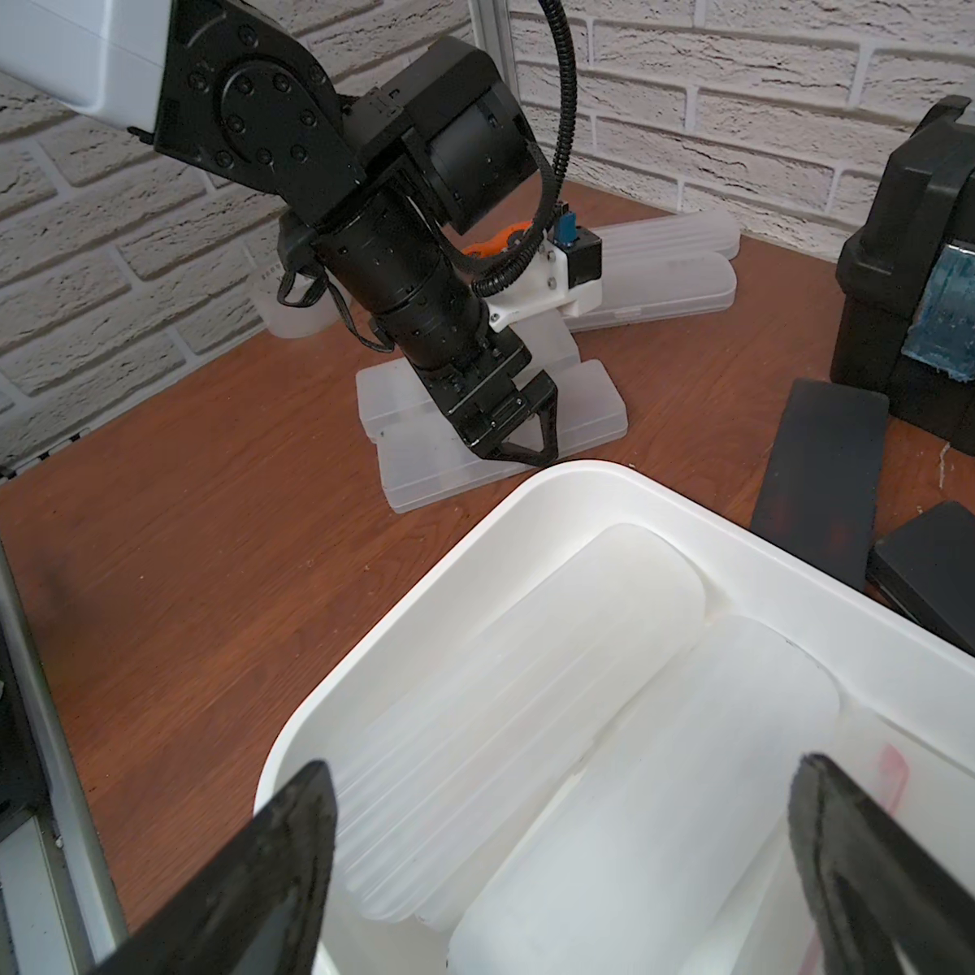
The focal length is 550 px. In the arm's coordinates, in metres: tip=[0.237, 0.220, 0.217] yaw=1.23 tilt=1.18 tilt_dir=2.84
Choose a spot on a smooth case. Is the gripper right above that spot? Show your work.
Smooth case: at (660, 775)
Going straight down, the gripper lands at: (612, 913)
Offset right in the picture ≈ 0.026 m
Offset up in the picture ≈ 0.052 m
Picture right, in the arm's axes = (cos(yaw), sin(yaw)) = (cos(1.23), sin(1.23)) = (0.334, 0.942)
Picture up, in the arm's axes = (-sin(yaw), cos(yaw)) = (-0.942, 0.334)
Move = offset right · picture right + offset up · picture up = 0.026 · (0.334, 0.942) + 0.052 · (-0.942, 0.334) = (-0.040, 0.042) m
Target = tip + move = (0.237, 0.220) + (-0.040, 0.042) = (0.197, 0.262) m
Length of the move = √((-0.040)² + 0.042²) = 0.058 m
Lined up (within 0.02 m)? 0.058 ≥ 0.02, so no
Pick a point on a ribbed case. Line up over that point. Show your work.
Ribbed case: at (533, 657)
Going straight down, the gripper lands at: (612, 913)
Offset right in the picture ≈ -0.039 m
Offset up in the picture ≈ 0.104 m
Picture right, in the arm's axes = (cos(yaw), sin(yaw)) = (cos(1.23), sin(1.23)) = (0.334, 0.942)
Picture up, in the arm's axes = (-sin(yaw), cos(yaw)) = (-0.942, 0.334)
Move = offset right · picture right + offset up · picture up = -0.039 · (0.334, 0.942) + 0.104 · (-0.942, 0.334) = (-0.111, -0.002) m
Target = tip + move = (0.237, 0.220) + (-0.111, -0.002) = (0.126, 0.218) m
Length of the move = √((-0.111)² + (-0.002)²) = 0.111 m
Lined up to begin with (within 0.02 m)? 0.111 ≥ 0.02, so no
